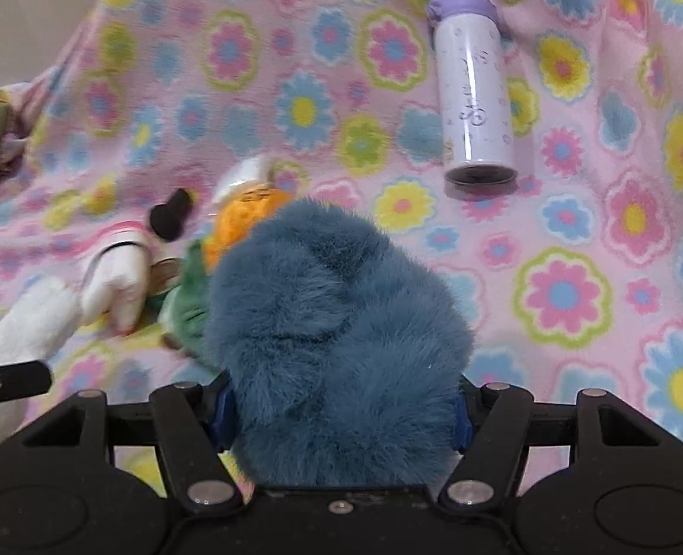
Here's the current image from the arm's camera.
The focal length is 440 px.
> Between the blue furry toy at column 332, row 324 and the lilac bottle at column 475, row 98, how much farther out is the latter, in cm? Tell me briefly.
20.5 cm, approximately.
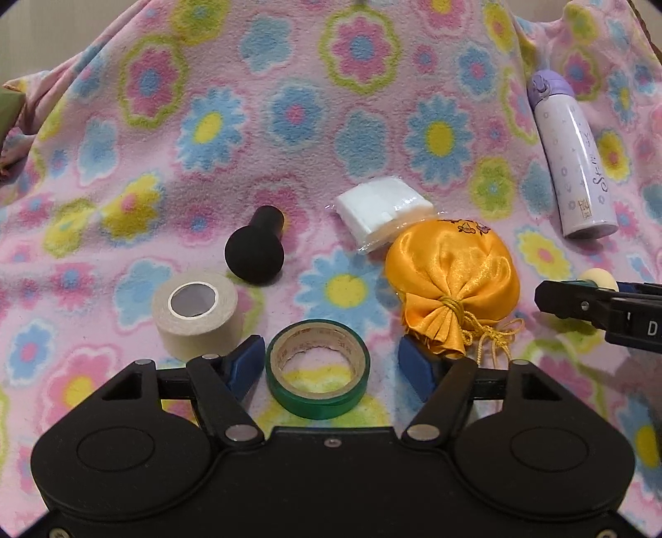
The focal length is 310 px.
> Between the black applicator at column 256, row 248 and the flowered blanket at column 289, row 136, how much farther out is the latter, in cm? Tell me briefly.
3.3 cm, approximately.
